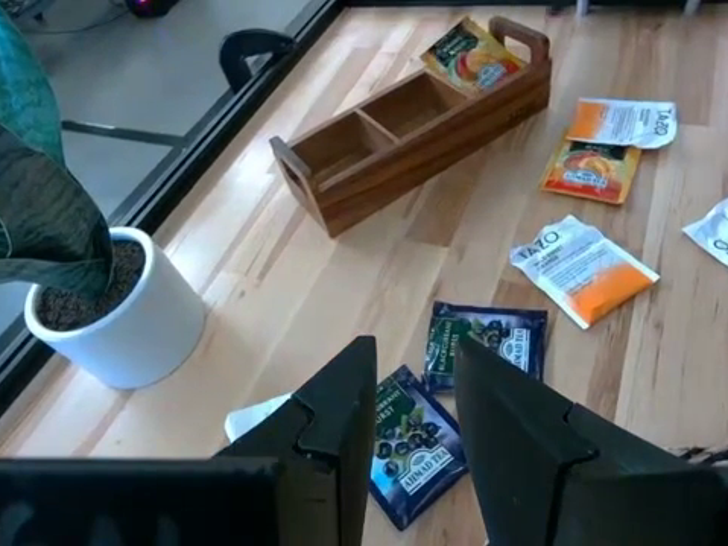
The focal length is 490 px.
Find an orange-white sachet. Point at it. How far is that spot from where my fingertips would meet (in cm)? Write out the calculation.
Where the fingertips would meet: pixel (424, 364), depth ≈ 11.0 cm
Orange-white sachet: pixel (576, 265), depth ≈ 34.2 cm
Ahead = object depth - fingertip depth = 34.2 - 11.0 = 23.2 cm
Right of the fingertips ≈ 12.8 cm
Down from the fingertips ≈ -2.8 cm
Total distance = √(ahead² + right² + down²) = √(23.2² + 12.8² + (-2.8)²) = 26.6 cm
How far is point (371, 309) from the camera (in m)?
0.360
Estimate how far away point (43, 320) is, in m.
0.320
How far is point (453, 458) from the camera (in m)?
0.281
